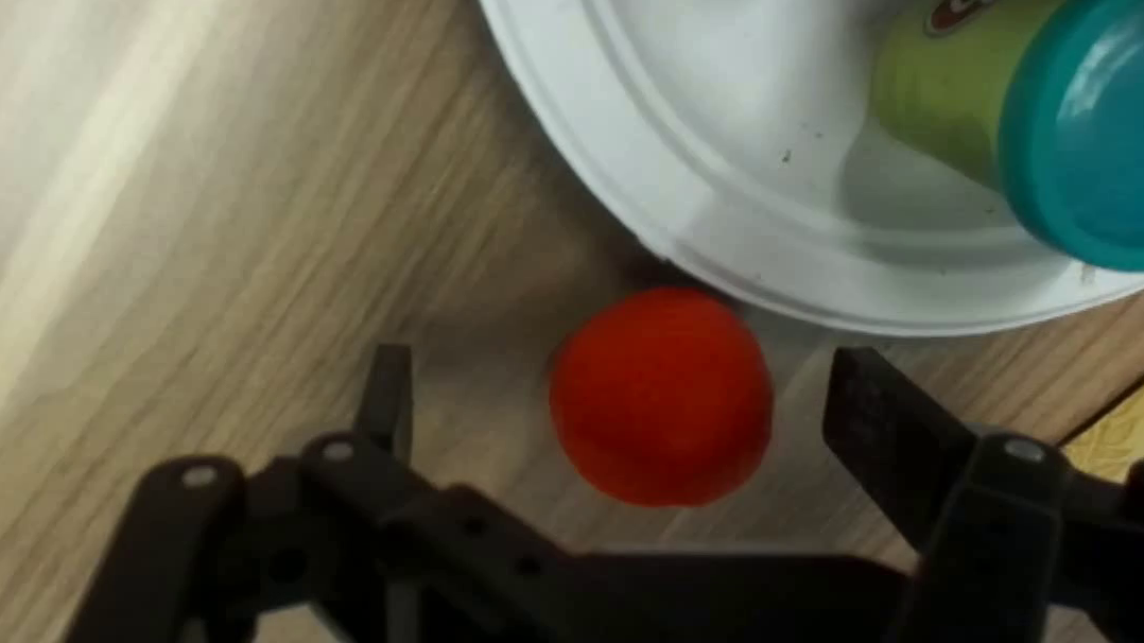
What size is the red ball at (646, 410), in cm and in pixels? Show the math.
Physical size: about 4.1 cm
Opposite edges: (566, 451), (760, 354)
Apparent size = sqrt((760 - 566)^2 + (451 - 354)^2) = 217 px
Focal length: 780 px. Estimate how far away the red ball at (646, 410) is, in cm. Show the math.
Depth = focal length * physical size / apparent size = 780 * 4.1 / 217 = 14.7 cm
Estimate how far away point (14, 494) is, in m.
0.179
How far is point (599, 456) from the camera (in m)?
0.147
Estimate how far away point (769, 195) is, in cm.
15.5
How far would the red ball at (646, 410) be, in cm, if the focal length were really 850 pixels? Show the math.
Depth = focal length * physical size / apparent size = 850 * 4.1 / 217 = 16.1 cm
